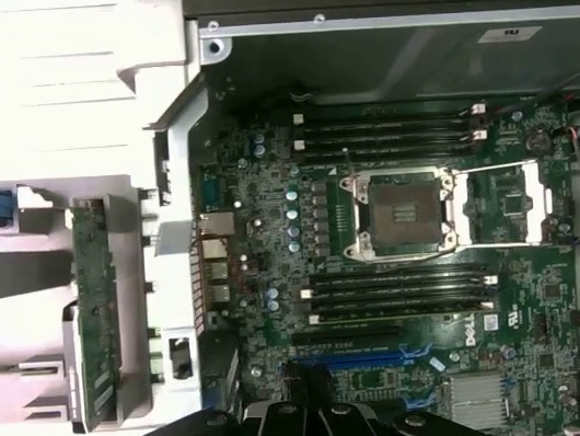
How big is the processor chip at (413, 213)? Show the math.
True size ≈ 5.8 cm
Opposite edges: (370, 215), (441, 212)
Apparent size = √((441 - 370)² + (215 - 212)²) = 71 px
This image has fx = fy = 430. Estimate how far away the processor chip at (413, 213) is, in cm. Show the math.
Depth = focal length × true size / apparent size = 430 × 5.8 / 71 = 35.1 cm
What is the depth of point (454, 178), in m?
0.345
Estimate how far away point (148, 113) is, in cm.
20.4
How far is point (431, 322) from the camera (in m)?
0.355
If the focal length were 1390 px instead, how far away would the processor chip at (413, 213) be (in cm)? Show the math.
Depth = focal length × true size / apparent size = 1390 × 5.8 / 71 = 113.5 cm
